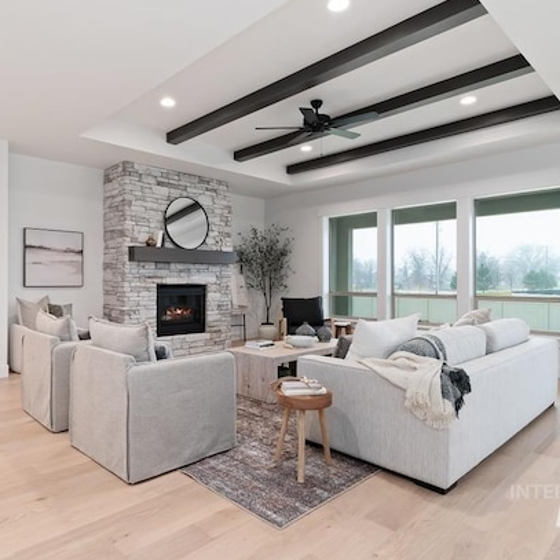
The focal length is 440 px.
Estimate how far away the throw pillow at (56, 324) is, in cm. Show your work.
Edges: (35, 322), (77, 331)
Real span ~ 34.8 cm
Span in pixels = sqrt((77 - 35)**2 + (331 - 322)**2) = 43 px
Distance = focal length * real span / span in pixels = 440 * 34.8 / 43 = 356.1 cm
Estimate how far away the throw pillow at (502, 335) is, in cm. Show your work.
Edges: (485, 338), (529, 327)
Real span ~ 35.0 cm
Span in pixels = sqrt((529 - 485)**2 + (338 - 327)**2) = 45 px
Distance = focal length * real span / span in pixels = 440 * 35.0 / 45 = 342.2 cm
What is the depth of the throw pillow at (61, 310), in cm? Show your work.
Edges: (47, 310), (72, 310)
Real span ~ 31.4 cm
Span in pixels = 72 - 47 = 25 px
Distance = focal length * real span / span in pixels = 440 * 31.4 / 25 = 552.6 cm
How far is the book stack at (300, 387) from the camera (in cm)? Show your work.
Edges: (280, 388), (325, 388)
Real span ~ 27.4 cm
Span in pixels = 325 - 280 = 45 px
Distance = focal length * real span / span in pixels = 440 * 27.4 / 45 = 267.9 cm
